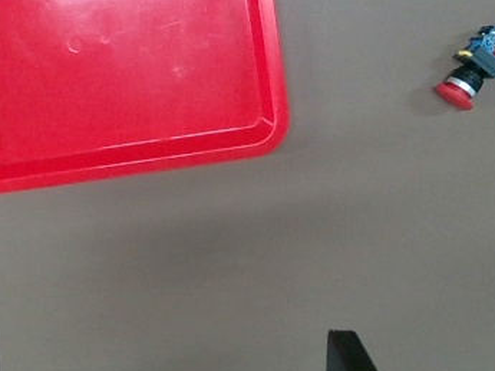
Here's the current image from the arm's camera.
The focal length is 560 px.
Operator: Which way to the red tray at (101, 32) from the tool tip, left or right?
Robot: left
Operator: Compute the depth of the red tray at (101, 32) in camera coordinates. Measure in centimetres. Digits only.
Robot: 54
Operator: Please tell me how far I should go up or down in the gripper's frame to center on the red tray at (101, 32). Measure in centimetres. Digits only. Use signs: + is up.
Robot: +13
